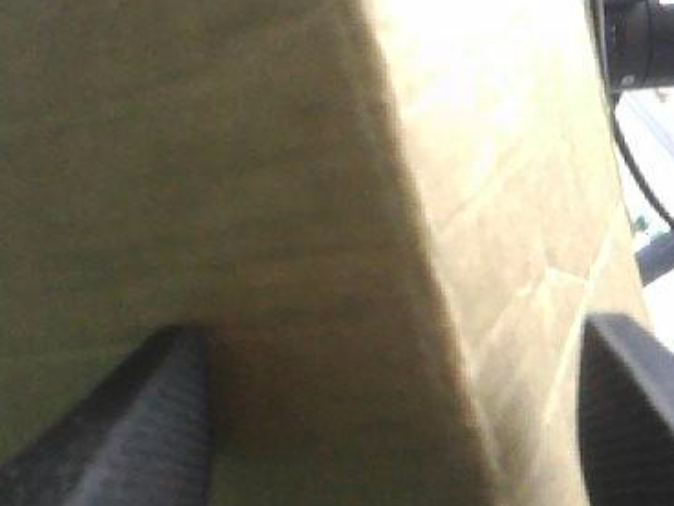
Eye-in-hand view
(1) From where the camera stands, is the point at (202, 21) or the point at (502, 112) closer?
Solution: the point at (202, 21)
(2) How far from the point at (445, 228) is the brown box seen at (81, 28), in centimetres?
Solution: 4.9 cm
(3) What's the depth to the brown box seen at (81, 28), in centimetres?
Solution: 10.7 cm
